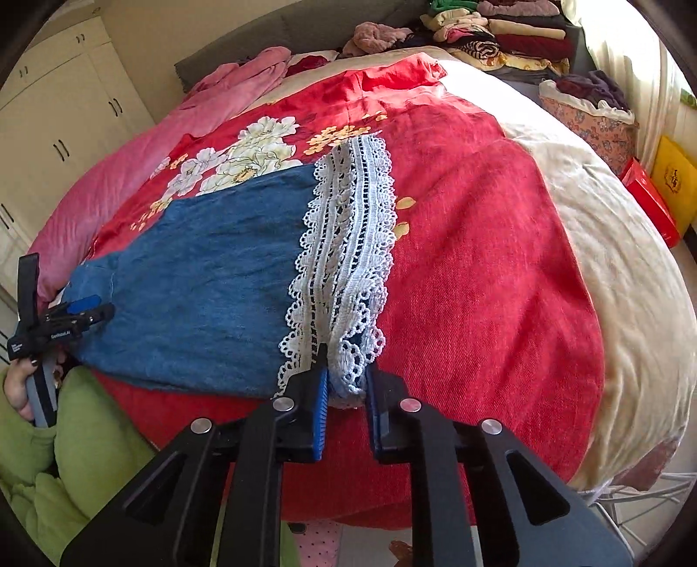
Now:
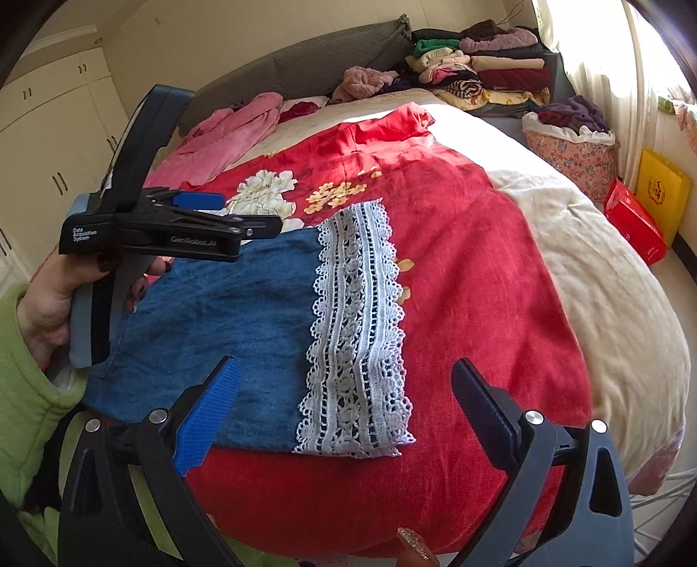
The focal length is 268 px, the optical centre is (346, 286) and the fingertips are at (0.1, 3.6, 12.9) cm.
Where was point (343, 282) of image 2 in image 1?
[333, 213]
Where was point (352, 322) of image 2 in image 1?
[337, 251]
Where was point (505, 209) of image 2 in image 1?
[518, 156]
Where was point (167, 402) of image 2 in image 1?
[151, 349]
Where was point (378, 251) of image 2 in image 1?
[374, 181]
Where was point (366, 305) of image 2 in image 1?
[353, 232]
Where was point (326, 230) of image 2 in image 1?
[322, 165]
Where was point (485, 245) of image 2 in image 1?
[495, 187]
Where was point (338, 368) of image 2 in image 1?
[323, 305]
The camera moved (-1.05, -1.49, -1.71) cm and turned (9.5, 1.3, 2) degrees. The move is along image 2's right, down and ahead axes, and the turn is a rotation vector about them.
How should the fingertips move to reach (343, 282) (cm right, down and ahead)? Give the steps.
Same point in image 1: (333, 213)
Lens distortion: small
With the camera's turn undone = (333, 213) rotated by (-9.5, -1.3, -2) degrees = (326, 260)
Disparity in y = 260 - 282 = -22 px
Pixels from centre = 260 - 286 = -26 px
Depth = (focal length × move down - pixels from centre × move ahead) / disparity = (268 × (-1.49) - (-26) × (-1.71)) / (-22) = (-399.32 - 44.46) / (-22) = -443.78 / (-22) = 20.2 cm
Right of the camera = (x - centre x) × depth / focal length = (343 - 346) × 20.2 / 268 = -0.2 cm
Down from the camera = (y - centre y) × depth / focal length = (282 - 286) × 20.2 / 268 = -0.3 cm
Offset = (right, down, depth) - fingertips = (-0.2, -0.3, 20.2) - (0.1, 3.6, 12.9) = (-0.3, -3.9, 7.3) cm
Is that point where the fingertips would close? no
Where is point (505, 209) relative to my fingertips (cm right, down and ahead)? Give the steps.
Same point in image 1: (518, 156)
Lens distortion: too large to triangulate
Estimated depth ≈ 22.7 cm
Right of the camera ≈ 16.1 cm
Down from the camera ≈ -7.7 cm
Offset = (right, down, depth) - fingertips = (16.1, -7.7, 22.7) - (0.1, 3.6, 12.9) = (16.0, -11.3, 9.8) cm
Is that point where the fingertips would close? no
